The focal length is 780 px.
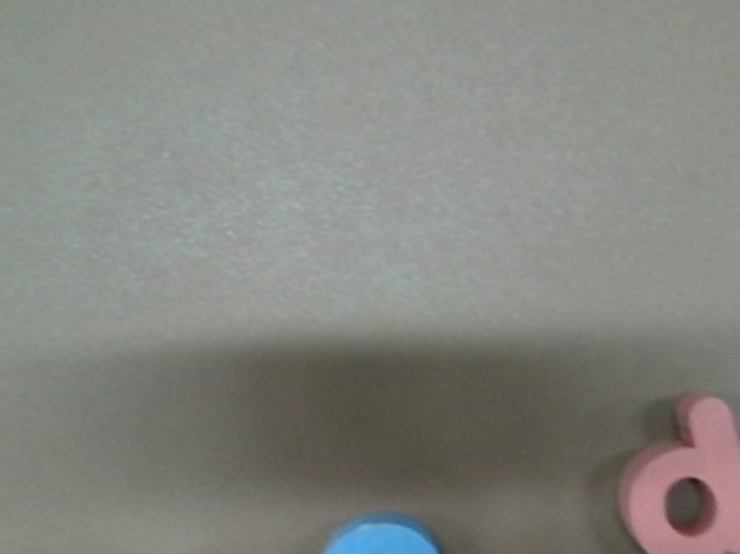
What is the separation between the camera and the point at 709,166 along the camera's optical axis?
0.158m

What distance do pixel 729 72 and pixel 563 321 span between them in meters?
0.061

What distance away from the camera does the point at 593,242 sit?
157 mm

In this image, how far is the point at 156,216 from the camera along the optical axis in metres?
0.159

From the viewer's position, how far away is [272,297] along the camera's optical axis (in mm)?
158

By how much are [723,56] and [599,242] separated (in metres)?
0.046

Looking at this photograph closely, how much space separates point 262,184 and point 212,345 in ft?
0.112

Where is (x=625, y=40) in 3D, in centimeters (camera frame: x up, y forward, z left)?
(4.8, 15.9, -5.2)

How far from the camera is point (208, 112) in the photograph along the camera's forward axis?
0.159m

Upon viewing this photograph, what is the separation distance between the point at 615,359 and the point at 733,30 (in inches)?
2.81

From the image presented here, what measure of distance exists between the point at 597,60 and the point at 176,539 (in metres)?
0.130

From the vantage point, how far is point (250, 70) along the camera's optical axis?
15.9cm

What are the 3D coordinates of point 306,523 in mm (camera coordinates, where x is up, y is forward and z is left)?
(-51, 156, 13)

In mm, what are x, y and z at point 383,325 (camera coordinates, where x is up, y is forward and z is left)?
(-10, 157, -3)

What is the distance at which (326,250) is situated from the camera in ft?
0.518

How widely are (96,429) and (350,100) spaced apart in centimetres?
8.4

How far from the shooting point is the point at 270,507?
15.6cm

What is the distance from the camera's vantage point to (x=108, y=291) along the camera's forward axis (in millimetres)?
158
